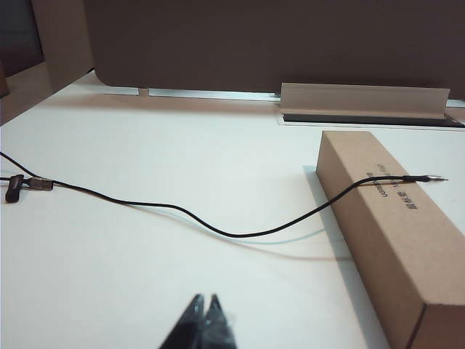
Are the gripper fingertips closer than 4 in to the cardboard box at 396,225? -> no
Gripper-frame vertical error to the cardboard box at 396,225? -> 3.5 in down
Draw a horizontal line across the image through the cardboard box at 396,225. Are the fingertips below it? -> yes
